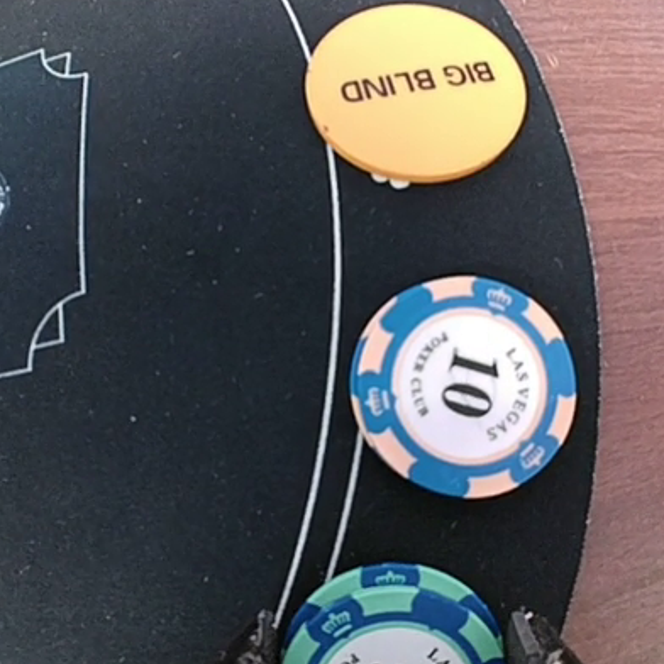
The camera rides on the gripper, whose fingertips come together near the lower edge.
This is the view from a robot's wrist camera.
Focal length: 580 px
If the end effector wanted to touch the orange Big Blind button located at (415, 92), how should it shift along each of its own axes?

right 4 millimeters, up 89 millimeters, forward 66 millimeters

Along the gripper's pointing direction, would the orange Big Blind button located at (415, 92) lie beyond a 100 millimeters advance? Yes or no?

no

